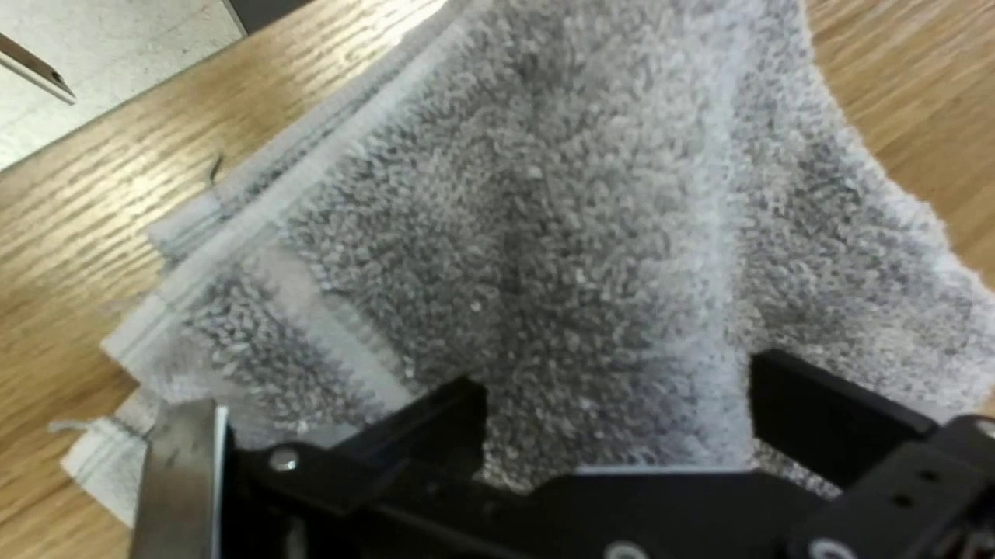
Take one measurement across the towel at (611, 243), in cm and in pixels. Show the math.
Actual size ≈ 19.8 cm
Endpoints: (150, 238), (950, 248)
Size in pixels = √((950 − 150)² + (248 − 238)²) = 800 px
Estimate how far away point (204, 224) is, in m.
0.124
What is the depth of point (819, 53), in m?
0.152
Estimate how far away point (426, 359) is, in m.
0.136
